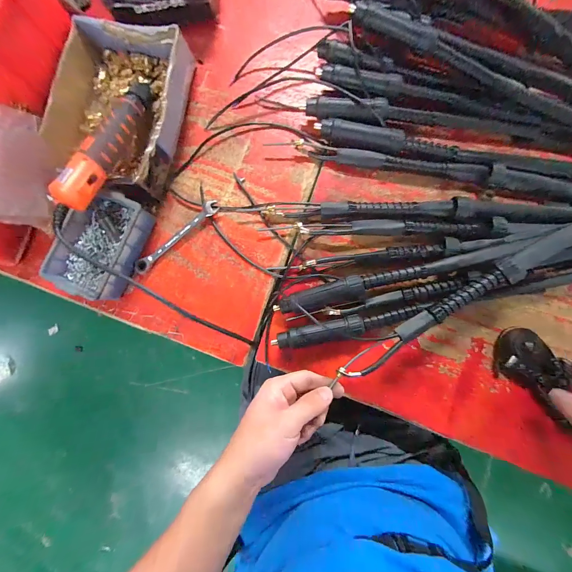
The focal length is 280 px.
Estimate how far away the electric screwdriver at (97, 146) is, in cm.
39.0
